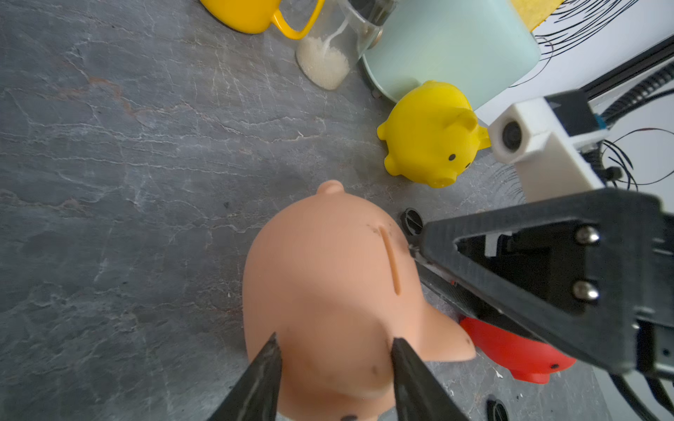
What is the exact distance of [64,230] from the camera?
0.415ft

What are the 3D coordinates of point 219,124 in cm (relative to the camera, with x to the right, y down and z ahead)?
(-9.6, -6.9, 19.8)

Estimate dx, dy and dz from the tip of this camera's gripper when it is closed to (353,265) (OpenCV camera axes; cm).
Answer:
(0.8, -2.8, 1.1)

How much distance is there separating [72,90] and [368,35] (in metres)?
0.241

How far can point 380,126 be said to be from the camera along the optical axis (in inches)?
12.91

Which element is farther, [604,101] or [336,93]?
[604,101]

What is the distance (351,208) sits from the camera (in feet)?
0.399

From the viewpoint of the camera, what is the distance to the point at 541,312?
9.4 cm

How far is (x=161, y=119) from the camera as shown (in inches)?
6.80

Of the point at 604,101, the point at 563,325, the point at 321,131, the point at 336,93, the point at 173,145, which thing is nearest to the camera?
the point at 563,325

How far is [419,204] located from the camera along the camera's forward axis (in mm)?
332

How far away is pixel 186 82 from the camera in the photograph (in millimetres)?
193

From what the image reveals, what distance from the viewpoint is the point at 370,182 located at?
286 mm

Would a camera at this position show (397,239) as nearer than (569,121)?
Yes

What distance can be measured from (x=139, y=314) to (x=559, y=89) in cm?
91.5

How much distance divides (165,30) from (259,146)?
0.115 m

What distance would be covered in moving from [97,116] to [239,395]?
186 millimetres

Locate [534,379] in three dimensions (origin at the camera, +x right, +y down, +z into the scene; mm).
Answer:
(206, 161, 242)

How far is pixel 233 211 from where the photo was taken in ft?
0.593

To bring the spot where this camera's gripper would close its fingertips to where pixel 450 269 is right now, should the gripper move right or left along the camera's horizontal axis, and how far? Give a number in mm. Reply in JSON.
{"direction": "right", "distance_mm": 52}

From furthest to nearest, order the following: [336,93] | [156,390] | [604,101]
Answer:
[604,101] > [336,93] > [156,390]

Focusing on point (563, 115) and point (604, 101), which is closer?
point (563, 115)

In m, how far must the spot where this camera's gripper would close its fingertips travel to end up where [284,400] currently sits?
0.030

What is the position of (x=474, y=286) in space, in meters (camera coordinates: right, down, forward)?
(0.061, 0.030, 0.103)

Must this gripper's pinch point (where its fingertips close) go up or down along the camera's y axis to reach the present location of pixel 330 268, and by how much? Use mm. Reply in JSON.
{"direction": "up", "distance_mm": 27}

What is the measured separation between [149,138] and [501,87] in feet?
1.443

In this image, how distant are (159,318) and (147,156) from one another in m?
0.099
